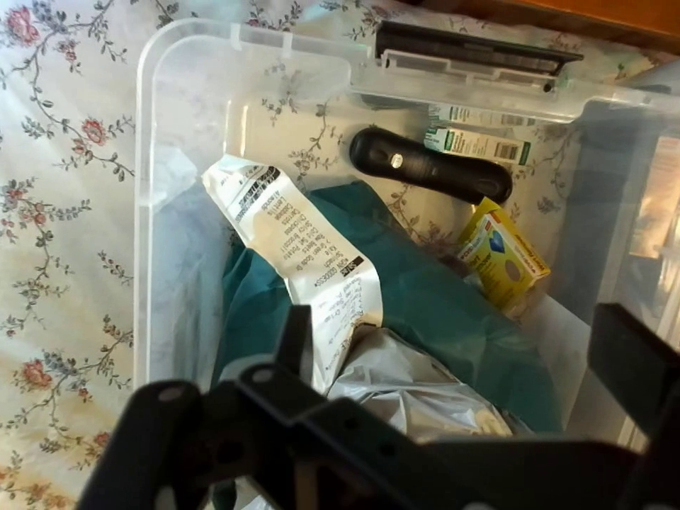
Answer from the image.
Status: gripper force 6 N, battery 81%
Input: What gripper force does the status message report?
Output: 6 N
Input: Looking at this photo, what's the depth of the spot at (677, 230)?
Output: 0.398 m
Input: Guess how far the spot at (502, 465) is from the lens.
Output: 0.089 m
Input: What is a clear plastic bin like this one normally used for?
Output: Storing and organising things
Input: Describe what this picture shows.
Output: A dark gripper reaches over a clear plastic bin on a floral cloth, with a printed paper list, a teal item, a black oblong object, a crumpled pale plastic bag and small boxes in it.
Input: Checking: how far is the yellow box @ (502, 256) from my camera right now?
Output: 0.553 m
